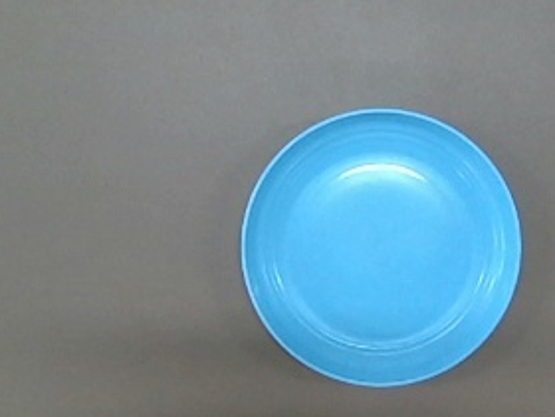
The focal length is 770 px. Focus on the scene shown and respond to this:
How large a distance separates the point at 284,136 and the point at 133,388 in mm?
220

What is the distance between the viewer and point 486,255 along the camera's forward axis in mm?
544

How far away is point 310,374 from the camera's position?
0.571 meters

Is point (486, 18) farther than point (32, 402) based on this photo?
No

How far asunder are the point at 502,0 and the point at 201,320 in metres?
0.321

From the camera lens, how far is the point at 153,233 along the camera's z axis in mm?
575

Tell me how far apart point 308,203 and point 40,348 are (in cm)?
23.0

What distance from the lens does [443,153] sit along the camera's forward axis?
54.3 centimetres

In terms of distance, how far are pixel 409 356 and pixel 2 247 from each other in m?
0.311

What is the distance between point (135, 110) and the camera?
572 millimetres

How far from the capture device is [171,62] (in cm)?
56.8

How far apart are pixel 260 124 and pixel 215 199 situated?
0.065 meters

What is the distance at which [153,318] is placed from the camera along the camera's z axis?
0.579 metres

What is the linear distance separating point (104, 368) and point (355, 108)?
27.0 centimetres

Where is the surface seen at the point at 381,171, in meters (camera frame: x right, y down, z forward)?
(0.076, -0.026, 0.553)

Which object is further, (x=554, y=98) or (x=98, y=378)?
(x=98, y=378)

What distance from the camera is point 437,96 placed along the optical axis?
55.5cm

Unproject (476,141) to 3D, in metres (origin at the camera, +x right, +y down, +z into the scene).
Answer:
(0.146, -0.048, 0.555)

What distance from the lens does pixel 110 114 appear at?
0.573 meters

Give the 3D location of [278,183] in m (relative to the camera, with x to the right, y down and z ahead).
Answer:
(0.001, -0.017, 0.547)
